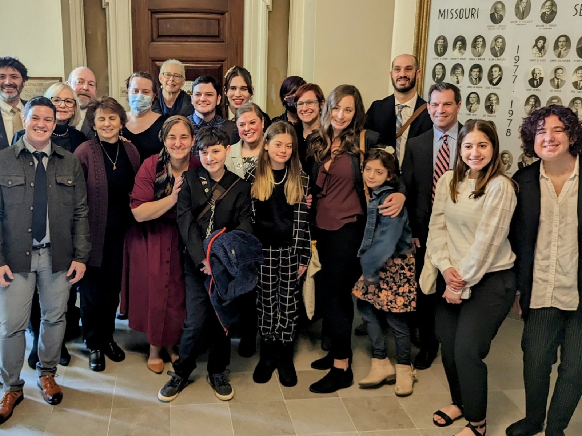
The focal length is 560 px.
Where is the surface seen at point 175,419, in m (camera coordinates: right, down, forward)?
(-0.53, 0.92, 2.54)

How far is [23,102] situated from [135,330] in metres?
1.46

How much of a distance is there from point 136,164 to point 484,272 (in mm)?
1757

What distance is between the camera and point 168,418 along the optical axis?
2.54m

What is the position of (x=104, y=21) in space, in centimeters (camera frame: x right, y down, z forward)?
(-165, -175, 488)

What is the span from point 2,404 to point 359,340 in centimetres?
200

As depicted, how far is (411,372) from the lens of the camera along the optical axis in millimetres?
2917

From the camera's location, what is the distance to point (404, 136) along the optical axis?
3.19 m

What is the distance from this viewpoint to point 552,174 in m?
2.30

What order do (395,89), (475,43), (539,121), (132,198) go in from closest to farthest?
(539,121) < (132,198) < (395,89) < (475,43)

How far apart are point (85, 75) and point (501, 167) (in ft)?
7.74

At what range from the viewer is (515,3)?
12.1 feet

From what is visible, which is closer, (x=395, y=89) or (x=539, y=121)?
(x=539, y=121)

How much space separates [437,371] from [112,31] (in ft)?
12.6

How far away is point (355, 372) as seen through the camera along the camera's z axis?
10.0 feet

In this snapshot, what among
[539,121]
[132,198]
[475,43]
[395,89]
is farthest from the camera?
[475,43]

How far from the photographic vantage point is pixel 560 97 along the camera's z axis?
355 centimetres

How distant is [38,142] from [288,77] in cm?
149

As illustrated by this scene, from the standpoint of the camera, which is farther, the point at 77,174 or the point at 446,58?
the point at 446,58

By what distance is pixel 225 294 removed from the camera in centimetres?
255

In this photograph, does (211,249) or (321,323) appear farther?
(321,323)

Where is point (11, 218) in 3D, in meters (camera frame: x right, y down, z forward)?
(-1.18, 0.00, 2.31)

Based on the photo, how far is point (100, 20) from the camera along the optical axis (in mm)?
4873
